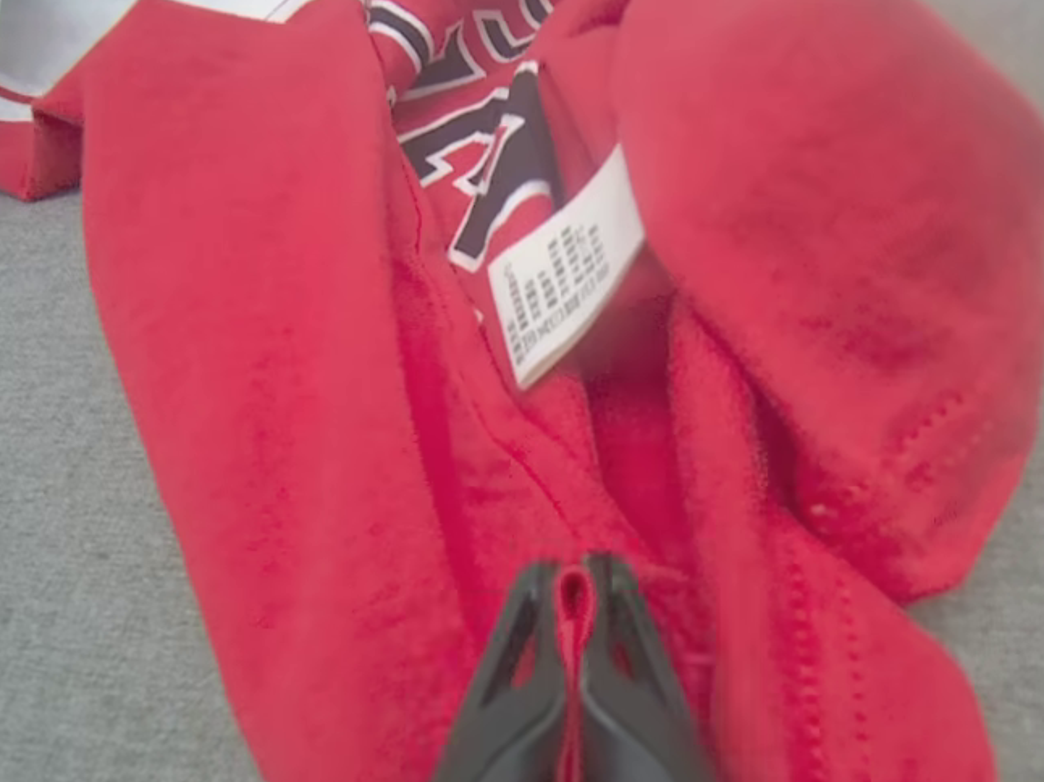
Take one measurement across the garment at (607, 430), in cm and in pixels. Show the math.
Actual size ≈ 13.3 cm
Opposite edges: (122, 376), (1018, 477)
Apparent size = sqrt((1018 - 122)^2 + (477 - 376)^2) = 902 px
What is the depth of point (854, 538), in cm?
8.8
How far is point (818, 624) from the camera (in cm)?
8.7
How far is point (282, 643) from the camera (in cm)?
10.8
